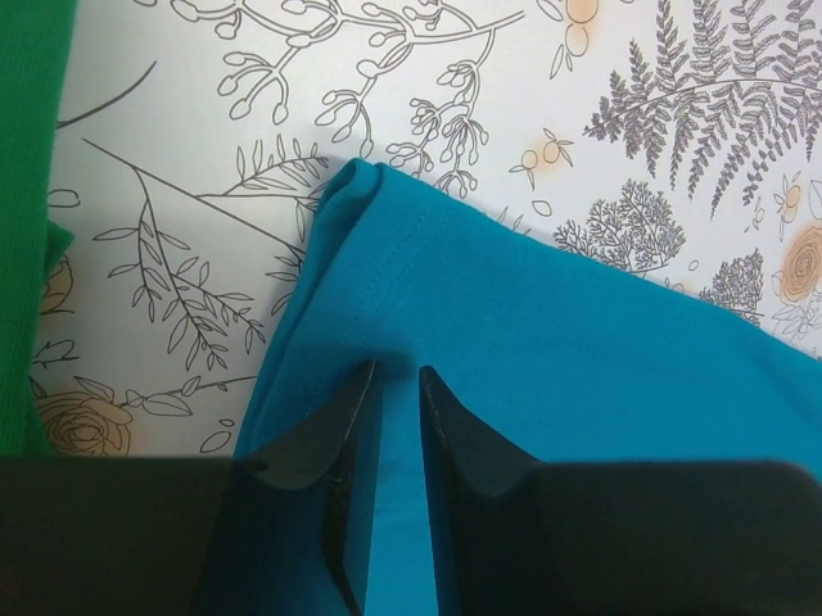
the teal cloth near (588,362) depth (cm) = 18.7
